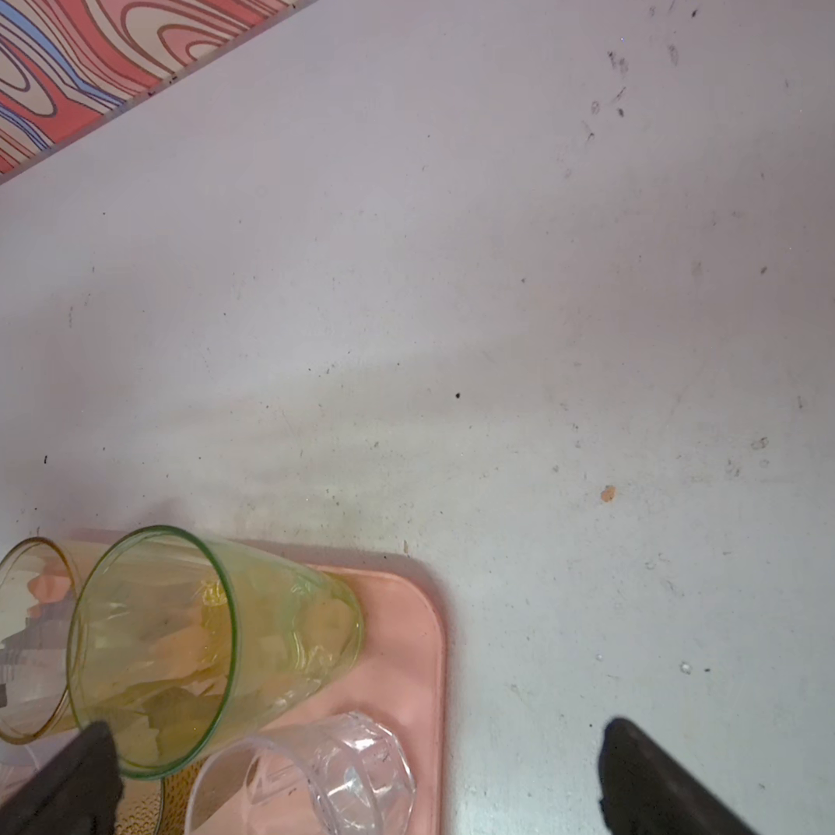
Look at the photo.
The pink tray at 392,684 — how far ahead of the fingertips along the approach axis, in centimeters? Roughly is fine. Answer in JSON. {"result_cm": 14}
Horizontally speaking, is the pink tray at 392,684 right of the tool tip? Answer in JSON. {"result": true}
